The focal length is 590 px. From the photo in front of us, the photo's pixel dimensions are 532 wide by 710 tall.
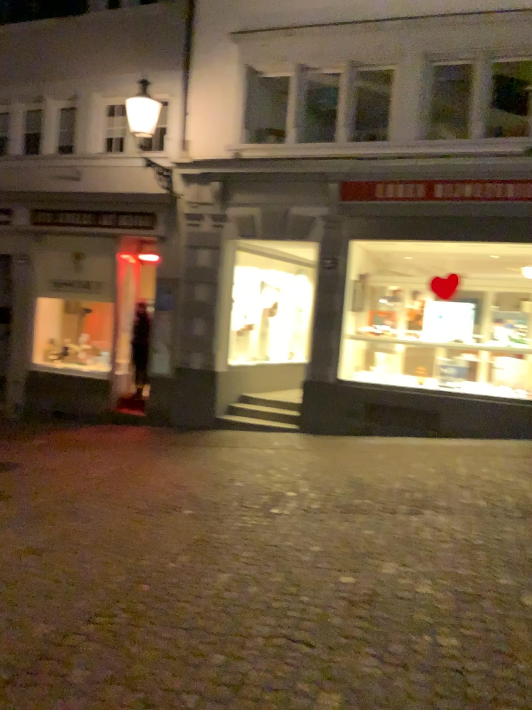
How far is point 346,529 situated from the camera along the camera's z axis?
13.9 ft

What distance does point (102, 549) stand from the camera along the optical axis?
3951 mm

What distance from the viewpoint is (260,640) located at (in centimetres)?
269

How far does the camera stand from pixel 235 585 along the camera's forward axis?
3311 millimetres

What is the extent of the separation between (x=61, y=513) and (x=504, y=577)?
323 cm

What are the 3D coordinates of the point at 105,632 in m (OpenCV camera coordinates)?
(-0.76, 1.35, 2.81)

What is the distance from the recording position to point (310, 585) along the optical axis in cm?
329

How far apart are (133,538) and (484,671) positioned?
8.26 feet

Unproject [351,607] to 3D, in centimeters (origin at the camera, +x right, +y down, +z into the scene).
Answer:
(44, 132, 301)

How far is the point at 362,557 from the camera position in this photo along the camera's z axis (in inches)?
146

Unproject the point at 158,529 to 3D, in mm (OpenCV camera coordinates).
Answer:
(-771, 1314, 4270)

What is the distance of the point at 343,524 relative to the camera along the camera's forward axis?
434 centimetres

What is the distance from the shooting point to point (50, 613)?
3051 mm

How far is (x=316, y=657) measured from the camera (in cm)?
253
